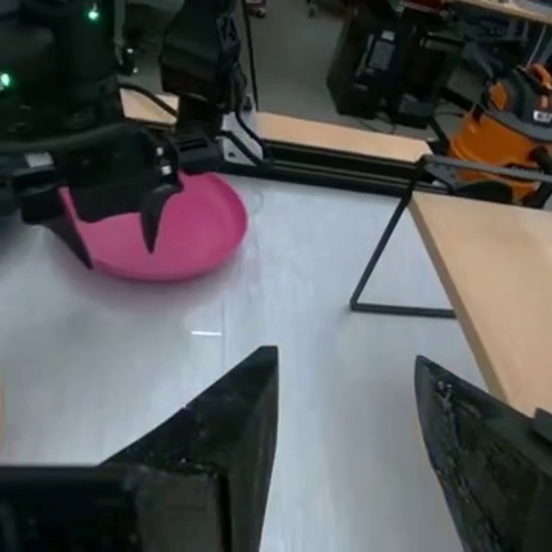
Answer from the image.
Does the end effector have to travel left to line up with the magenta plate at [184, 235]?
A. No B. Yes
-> B. Yes
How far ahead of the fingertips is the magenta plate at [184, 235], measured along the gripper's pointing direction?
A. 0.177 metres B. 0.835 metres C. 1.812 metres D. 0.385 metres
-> D. 0.385 metres
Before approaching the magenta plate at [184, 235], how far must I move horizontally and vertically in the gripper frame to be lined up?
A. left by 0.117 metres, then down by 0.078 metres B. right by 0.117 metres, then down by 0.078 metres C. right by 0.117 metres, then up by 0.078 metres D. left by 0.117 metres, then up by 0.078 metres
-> A. left by 0.117 metres, then down by 0.078 metres
